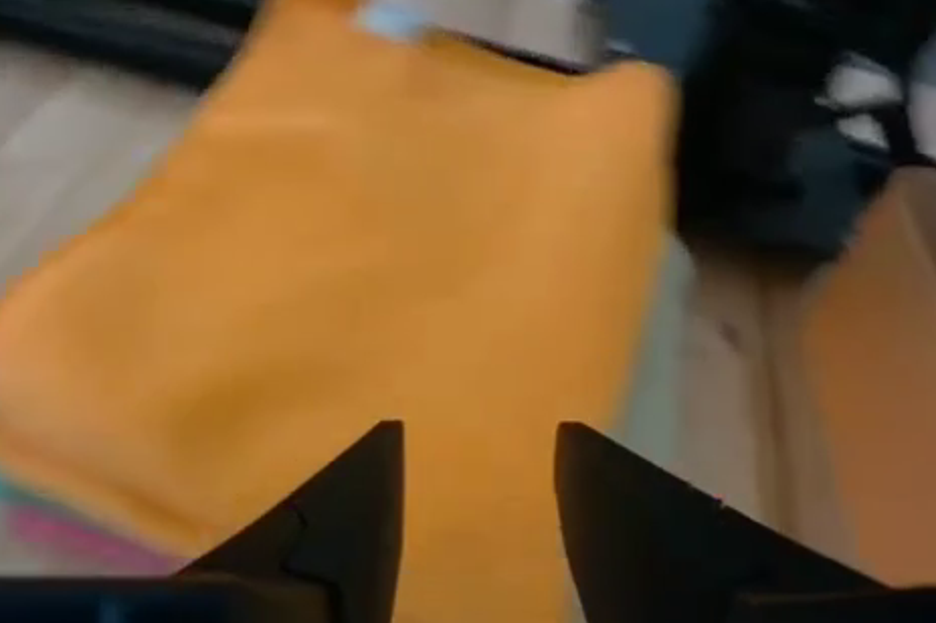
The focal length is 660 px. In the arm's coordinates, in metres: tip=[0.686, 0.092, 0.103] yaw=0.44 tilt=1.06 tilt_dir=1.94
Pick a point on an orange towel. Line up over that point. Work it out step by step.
Orange towel: pixel (346, 280)
Where the gripper would land: (449, 573)
Gap right in the picture ~ -0.030 m
Gap up in the picture ~ 0.079 m
Picture right, in the arm's axes = (cos(yaw), sin(yaw)) = (cos(0.44), sin(0.44)) = (0.905, 0.426)
Picture up, in the arm's axes = (-sin(yaw), cos(yaw)) = (-0.426, 0.905)
Move = gap right * picture right + gap up * picture up = -0.030 * (0.905, 0.426) + 0.079 * (-0.426, 0.905) = (-0.061, 0.059) m
New position = tip + move = (0.686, 0.092) + (-0.061, 0.059) = (0.625, 0.151) m
Length of the move = sqrt((-0.061)**2 + 0.059**2) = 0.085 m
Lined up to begin with (within 0.02 m)? 0.085 >= 0.02, so no
